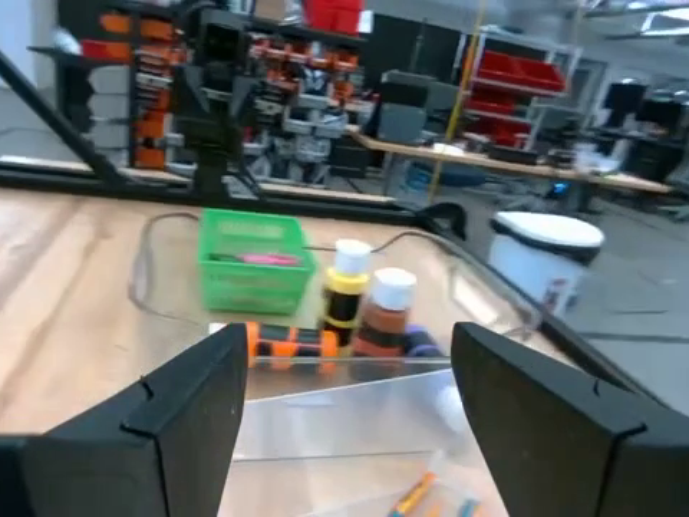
depth at the basket at (246, 287) = 17.1 inches.
the basket at (246, 287) horizontal side vs hand = Left.
